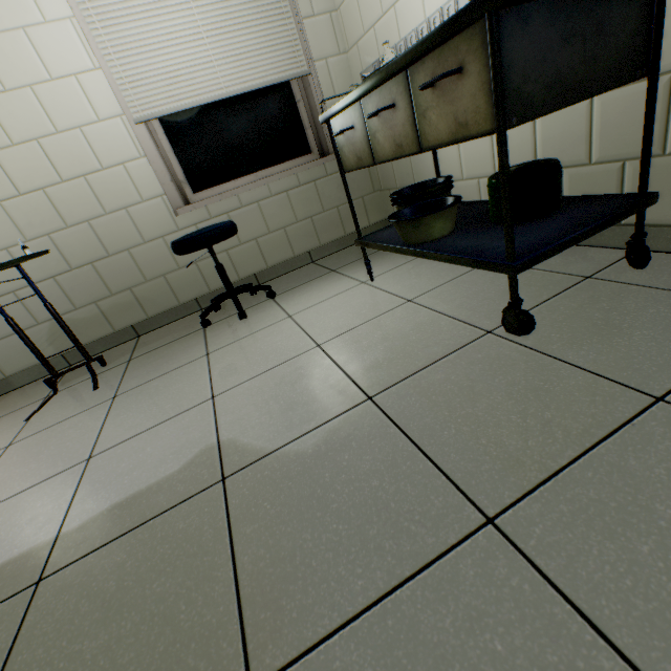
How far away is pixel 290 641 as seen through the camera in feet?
1.92

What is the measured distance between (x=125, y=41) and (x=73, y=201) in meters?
1.02

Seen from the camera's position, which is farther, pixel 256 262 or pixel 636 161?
pixel 256 262

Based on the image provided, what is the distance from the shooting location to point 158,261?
2496 mm

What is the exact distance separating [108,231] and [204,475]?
6.89ft

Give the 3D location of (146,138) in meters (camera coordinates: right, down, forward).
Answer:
(-1.25, -1.30, 2.22)

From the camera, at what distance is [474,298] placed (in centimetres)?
145

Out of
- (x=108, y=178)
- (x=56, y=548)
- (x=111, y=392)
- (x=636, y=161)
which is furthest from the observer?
(x=108, y=178)

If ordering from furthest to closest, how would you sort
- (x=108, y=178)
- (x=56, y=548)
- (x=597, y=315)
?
(x=108, y=178) > (x=597, y=315) > (x=56, y=548)

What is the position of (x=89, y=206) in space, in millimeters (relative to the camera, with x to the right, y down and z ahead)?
(-1642, -865, 2240)

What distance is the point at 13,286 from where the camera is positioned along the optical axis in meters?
2.22

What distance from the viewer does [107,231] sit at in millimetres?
2320

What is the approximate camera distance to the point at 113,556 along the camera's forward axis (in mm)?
860

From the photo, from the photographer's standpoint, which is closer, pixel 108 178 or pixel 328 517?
pixel 328 517

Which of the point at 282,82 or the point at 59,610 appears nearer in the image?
the point at 59,610

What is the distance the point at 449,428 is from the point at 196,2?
9.40ft

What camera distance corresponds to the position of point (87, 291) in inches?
94.0

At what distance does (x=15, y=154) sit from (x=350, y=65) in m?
2.33

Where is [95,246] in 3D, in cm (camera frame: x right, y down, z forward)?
(-166, -61, 232)

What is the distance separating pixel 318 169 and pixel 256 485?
2.52m

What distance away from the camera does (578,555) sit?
0.56m

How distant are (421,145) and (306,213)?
1.77m

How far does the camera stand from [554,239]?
3.44 feet
